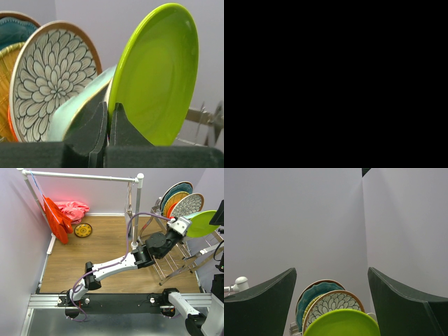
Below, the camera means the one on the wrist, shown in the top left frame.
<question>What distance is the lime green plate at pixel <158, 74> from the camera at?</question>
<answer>19.8 cm</answer>
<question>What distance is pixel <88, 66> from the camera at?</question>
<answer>37.3 cm</answer>
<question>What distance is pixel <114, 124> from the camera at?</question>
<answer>9.9 cm</answer>
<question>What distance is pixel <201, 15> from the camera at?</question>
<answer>41.1 cm</answer>
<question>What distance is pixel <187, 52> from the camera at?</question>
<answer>21.2 cm</answer>
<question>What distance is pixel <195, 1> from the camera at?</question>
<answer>40.6 cm</answer>
